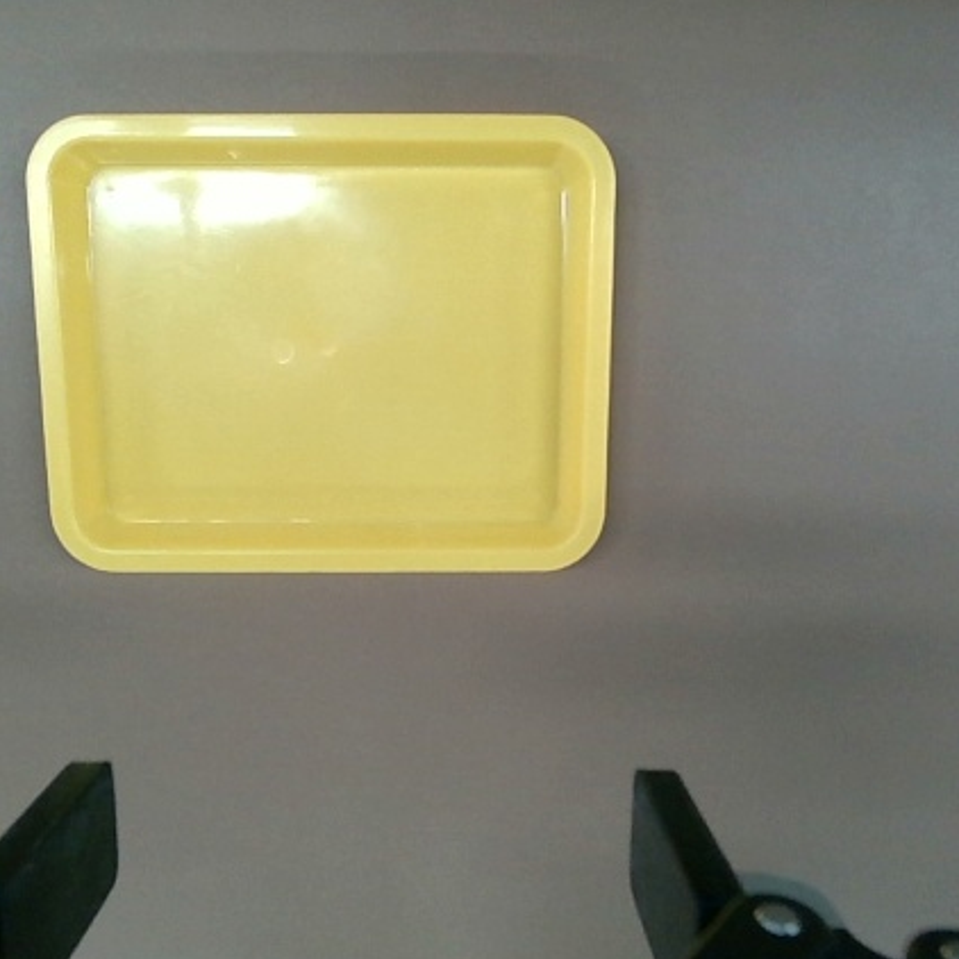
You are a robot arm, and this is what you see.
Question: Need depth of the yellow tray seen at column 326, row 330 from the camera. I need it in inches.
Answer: 21.0 inches or so.

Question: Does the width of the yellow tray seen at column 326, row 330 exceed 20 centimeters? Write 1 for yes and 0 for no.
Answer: 1

